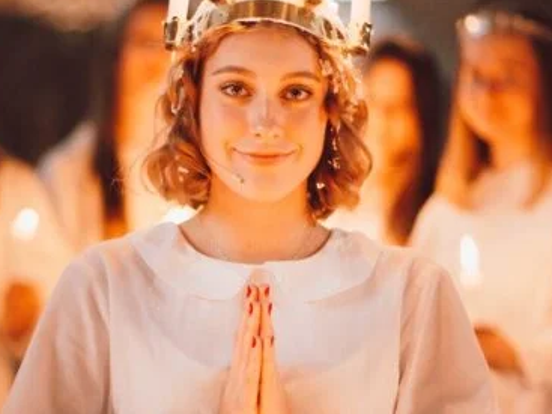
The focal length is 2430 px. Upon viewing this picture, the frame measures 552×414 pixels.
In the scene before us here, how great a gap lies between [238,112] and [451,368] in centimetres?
55

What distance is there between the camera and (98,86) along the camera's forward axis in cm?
813

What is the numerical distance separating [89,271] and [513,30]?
347cm

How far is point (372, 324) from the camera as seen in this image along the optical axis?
3993mm

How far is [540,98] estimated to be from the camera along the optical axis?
7290mm

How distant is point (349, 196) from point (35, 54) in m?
13.6

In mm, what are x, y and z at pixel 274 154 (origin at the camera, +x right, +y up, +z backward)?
(-2, 86, -3960)

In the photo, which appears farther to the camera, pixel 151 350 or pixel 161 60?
pixel 161 60

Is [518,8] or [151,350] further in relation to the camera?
[518,8]

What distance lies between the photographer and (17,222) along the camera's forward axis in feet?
26.0

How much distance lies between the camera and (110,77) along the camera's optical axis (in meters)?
7.97

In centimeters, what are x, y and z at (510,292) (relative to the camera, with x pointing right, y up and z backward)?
(68, -25, -707)

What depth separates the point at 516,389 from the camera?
23.0ft

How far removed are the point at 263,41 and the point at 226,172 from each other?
8.9 inches

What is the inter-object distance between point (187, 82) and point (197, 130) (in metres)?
0.08

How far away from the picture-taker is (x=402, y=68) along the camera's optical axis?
25.7 feet

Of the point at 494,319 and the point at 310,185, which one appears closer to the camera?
the point at 310,185

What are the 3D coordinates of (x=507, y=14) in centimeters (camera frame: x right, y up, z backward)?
(70, 58, -738)

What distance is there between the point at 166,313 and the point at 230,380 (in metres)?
0.27

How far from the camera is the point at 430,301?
13.2ft

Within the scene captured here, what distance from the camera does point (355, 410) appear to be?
3938mm
